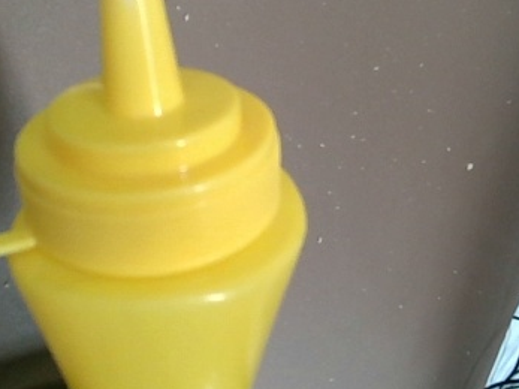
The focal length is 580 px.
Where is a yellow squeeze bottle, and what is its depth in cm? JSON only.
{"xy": [165, 214], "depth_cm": 6.7}
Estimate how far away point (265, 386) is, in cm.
36.6
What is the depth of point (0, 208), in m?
0.198
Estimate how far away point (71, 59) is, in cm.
18.6
